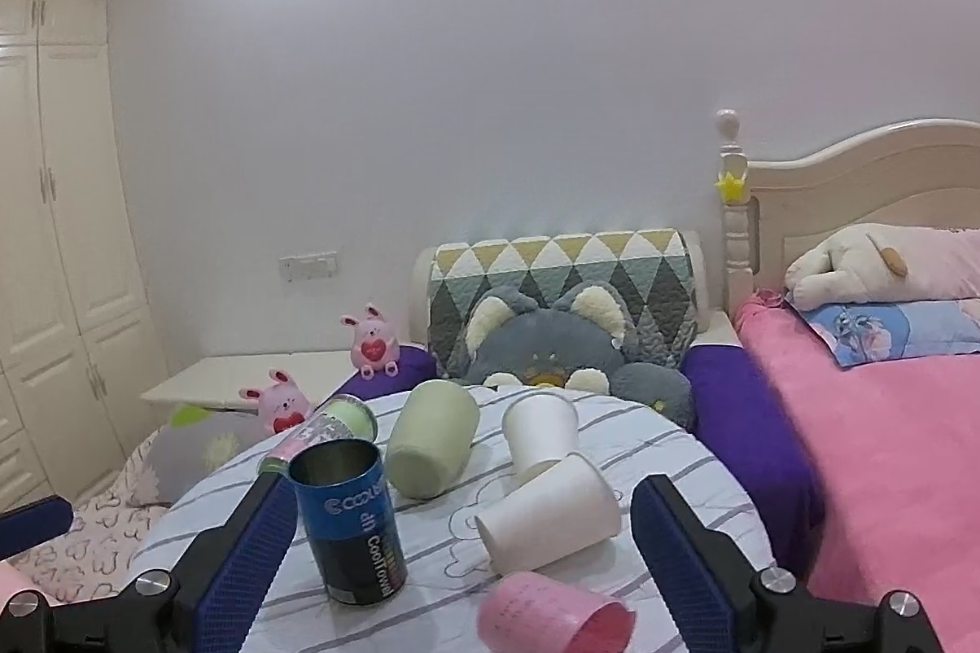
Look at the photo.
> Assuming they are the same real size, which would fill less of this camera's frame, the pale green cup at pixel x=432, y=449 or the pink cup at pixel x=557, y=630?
The pale green cup.
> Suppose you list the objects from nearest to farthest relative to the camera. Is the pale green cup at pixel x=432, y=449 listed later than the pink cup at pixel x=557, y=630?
Yes.
